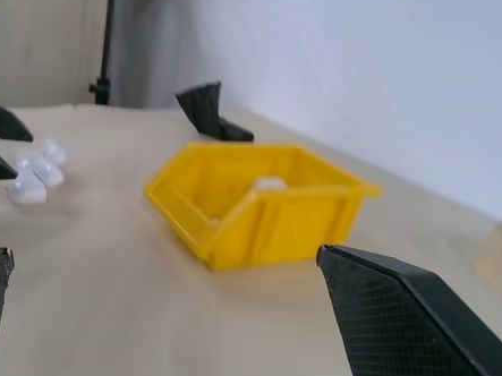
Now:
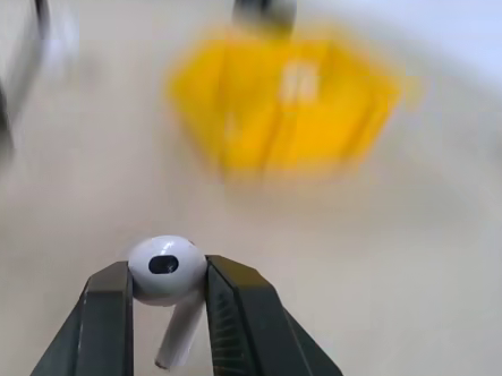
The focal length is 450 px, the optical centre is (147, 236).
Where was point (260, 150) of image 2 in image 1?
[244, 240]
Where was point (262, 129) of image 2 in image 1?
[246, 220]
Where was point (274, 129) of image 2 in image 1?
[257, 220]
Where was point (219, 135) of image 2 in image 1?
[205, 226]
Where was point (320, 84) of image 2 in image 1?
[289, 186]
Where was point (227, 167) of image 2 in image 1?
[214, 257]
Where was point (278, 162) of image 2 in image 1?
[262, 253]
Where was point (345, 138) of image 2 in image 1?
[322, 231]
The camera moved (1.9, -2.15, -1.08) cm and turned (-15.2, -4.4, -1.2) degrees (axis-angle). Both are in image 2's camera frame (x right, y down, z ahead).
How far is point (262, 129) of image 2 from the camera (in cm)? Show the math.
Same point in image 1: (246, 220)
Lens distortion: small
With the camera's turn undone = (246, 220) rotated by (15.2, 4.4, 1.2) degrees = (290, 97)
Shift in y = 97 - 129 = -32 px
Pixels from centre = 97 - 236 = -139 px
Depth = (focal length · move down - pixels from centre · move ahead) / shift = (450 · (-2.15) - (-139) · (-1.08)) / (-32) = (-967.5 - 150.12) / (-32) = -1117.62 / (-32) = 34.9 cm
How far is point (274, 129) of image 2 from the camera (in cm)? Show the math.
Same point in image 1: (257, 220)
Lens distortion: small
With the camera's turn undone = (257, 220) rotated by (15.2, 4.4, 1.2) degrees = (302, 97)
Shift in y = 97 - 129 = -32 px
Pixels from centre = 97 - 236 = -139 px
Depth = (focal length · move down - pixels from centre · move ahead) / shift = (450 · (-2.15) - (-139) · (-1.08)) / (-32) = (-967.5 - 150.12) / (-32) = -1117.62 / (-32) = 34.9 cm
